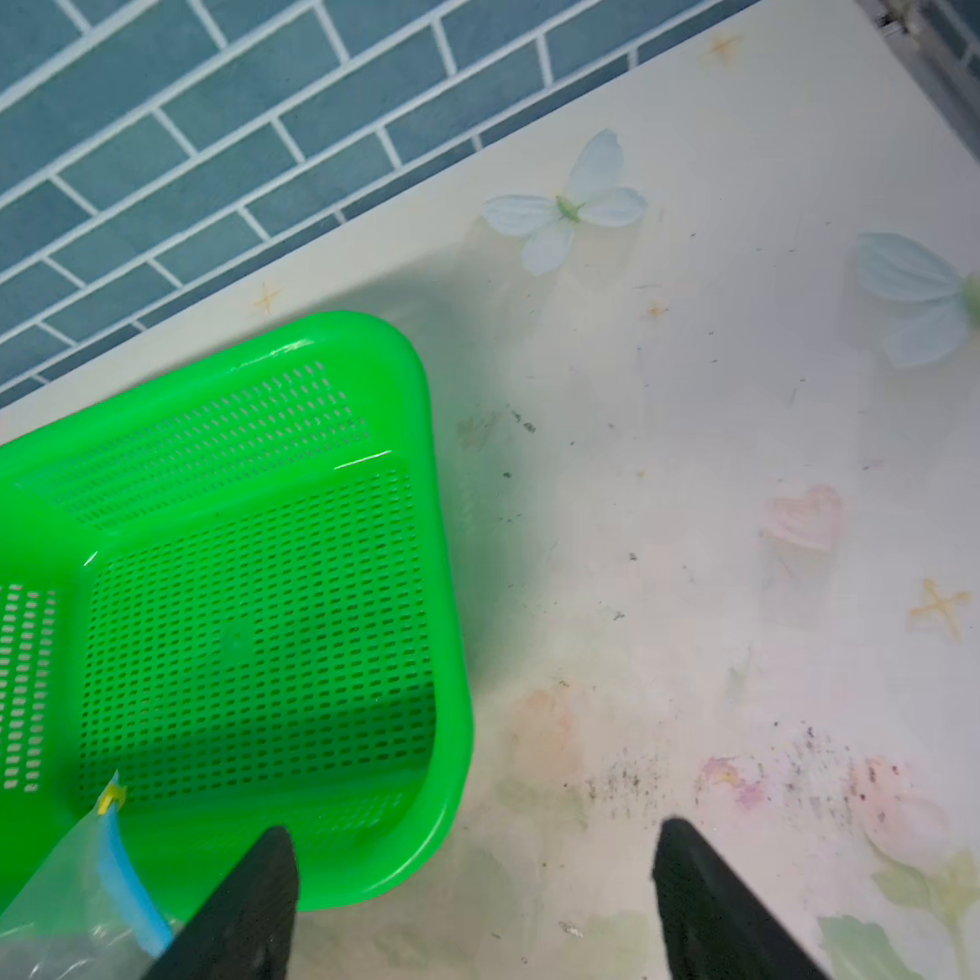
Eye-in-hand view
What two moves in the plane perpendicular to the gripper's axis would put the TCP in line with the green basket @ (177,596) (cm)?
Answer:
Go 21.1 centimeters to the left and 14.3 centimeters down.
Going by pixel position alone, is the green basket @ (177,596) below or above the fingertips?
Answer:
The green basket @ (177,596) appears above the fingertips in the image.
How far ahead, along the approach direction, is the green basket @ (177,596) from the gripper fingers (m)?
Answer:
Around 0.285 meters to go.
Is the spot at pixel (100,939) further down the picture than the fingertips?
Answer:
Yes.
